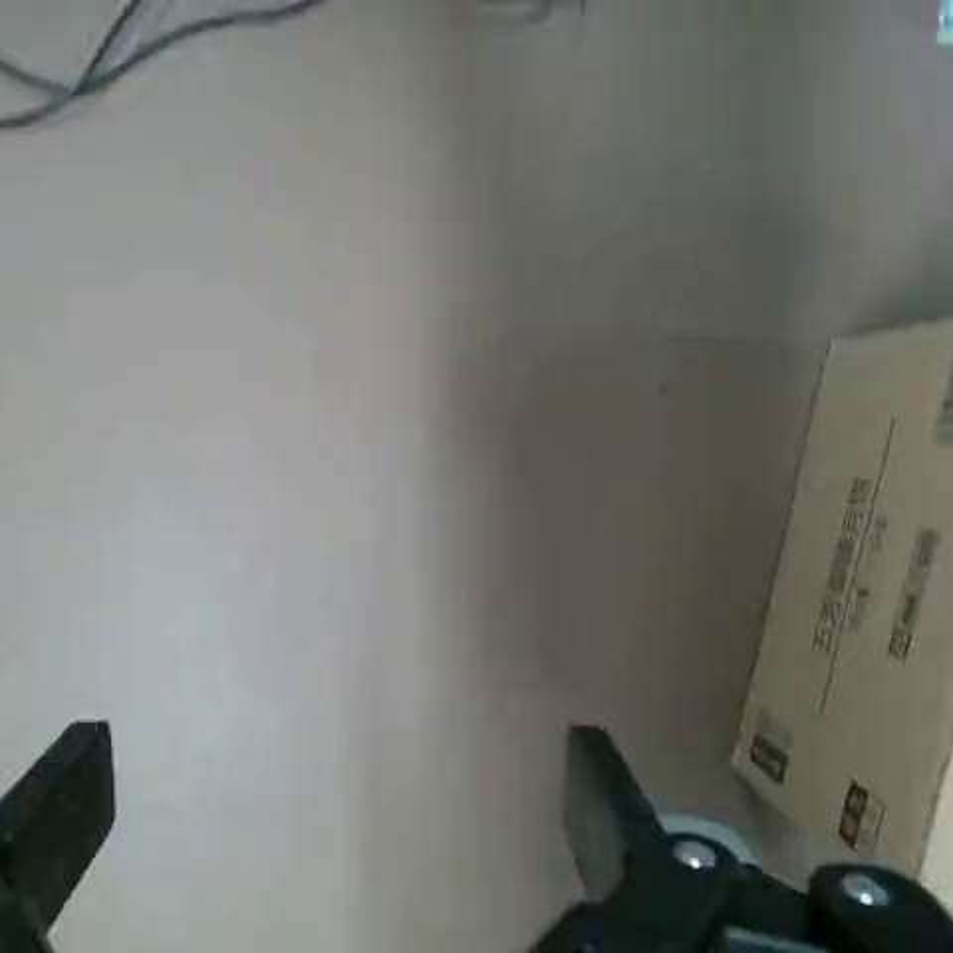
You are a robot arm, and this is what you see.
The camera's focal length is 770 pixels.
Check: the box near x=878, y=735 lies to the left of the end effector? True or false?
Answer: false
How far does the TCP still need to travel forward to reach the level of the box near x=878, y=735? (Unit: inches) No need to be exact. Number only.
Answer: 11
